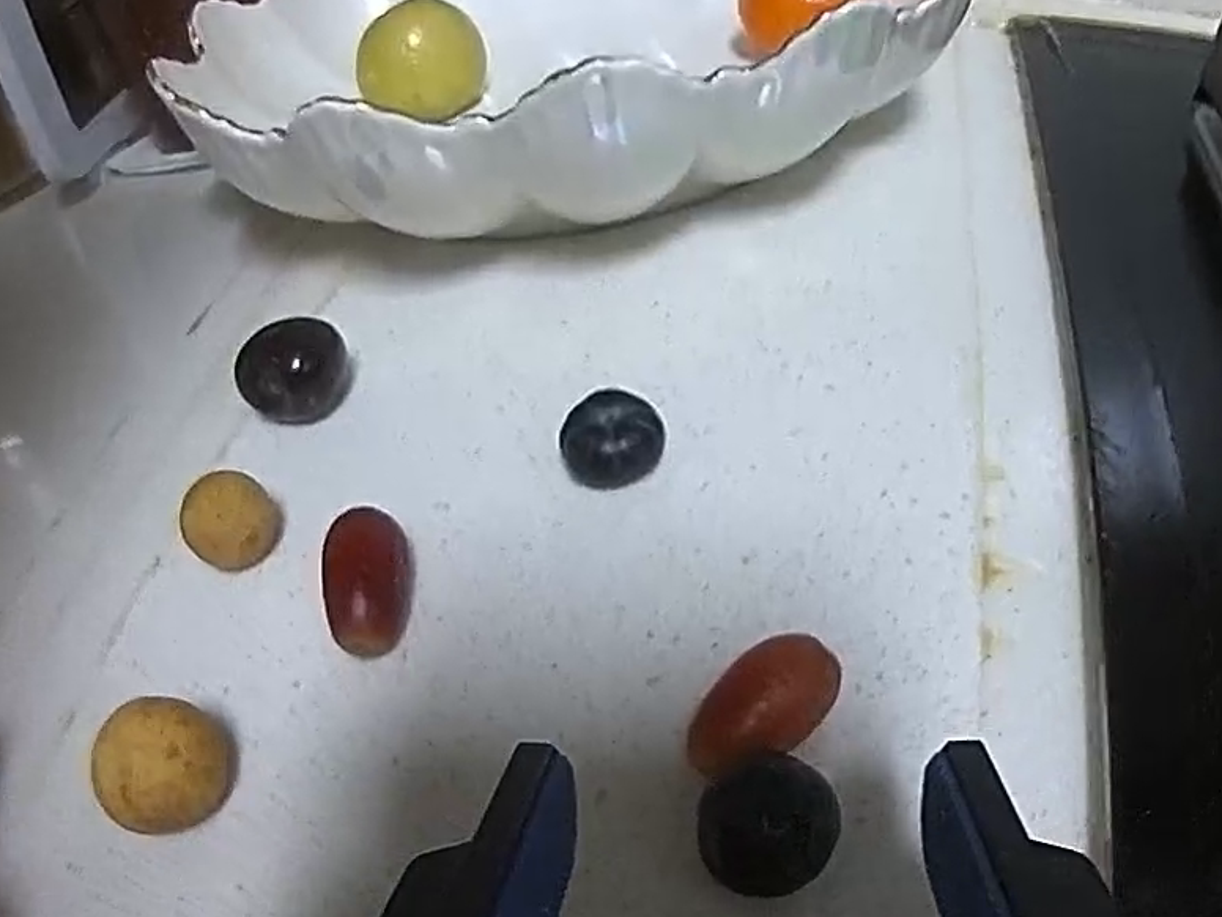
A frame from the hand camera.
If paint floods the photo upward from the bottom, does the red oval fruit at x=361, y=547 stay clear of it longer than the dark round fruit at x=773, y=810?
yes
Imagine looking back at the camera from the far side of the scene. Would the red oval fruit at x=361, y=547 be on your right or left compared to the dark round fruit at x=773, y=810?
right
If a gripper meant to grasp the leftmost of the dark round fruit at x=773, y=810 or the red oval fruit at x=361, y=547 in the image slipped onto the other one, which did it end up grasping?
the dark round fruit
